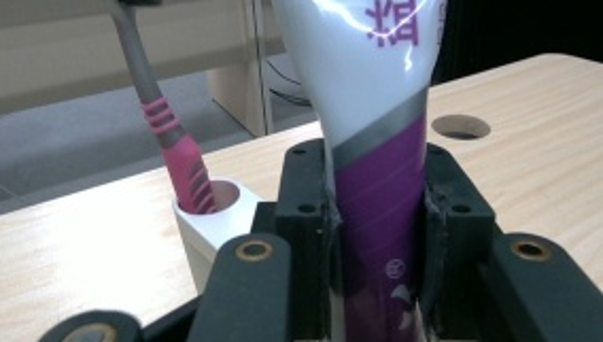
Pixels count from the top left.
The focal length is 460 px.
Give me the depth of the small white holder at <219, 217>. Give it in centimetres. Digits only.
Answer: 13.7
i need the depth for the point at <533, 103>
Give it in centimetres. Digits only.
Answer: 42.5
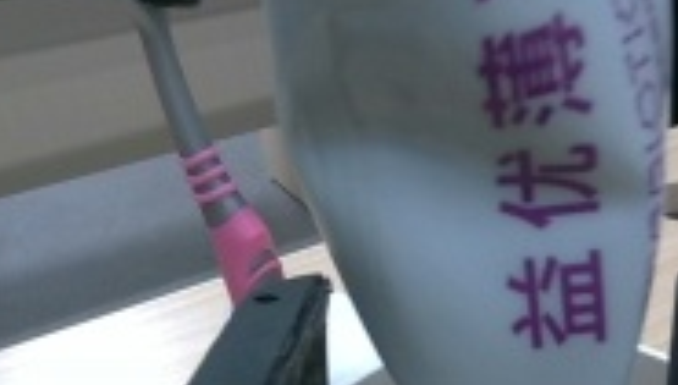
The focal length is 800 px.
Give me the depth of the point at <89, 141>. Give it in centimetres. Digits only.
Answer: 149.8
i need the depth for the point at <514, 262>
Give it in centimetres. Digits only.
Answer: 6.6
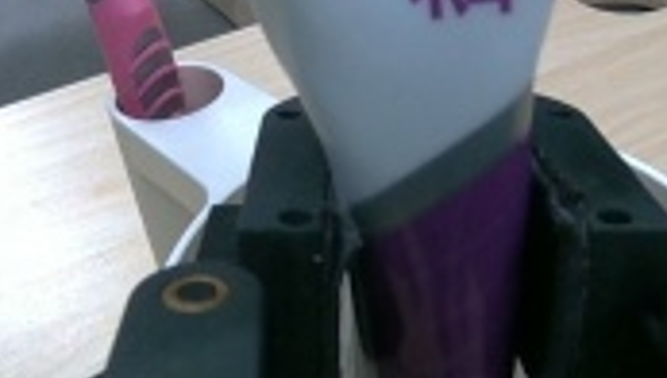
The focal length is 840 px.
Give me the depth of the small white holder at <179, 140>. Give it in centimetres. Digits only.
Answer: 13.7
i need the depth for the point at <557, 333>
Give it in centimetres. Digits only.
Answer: 7.9
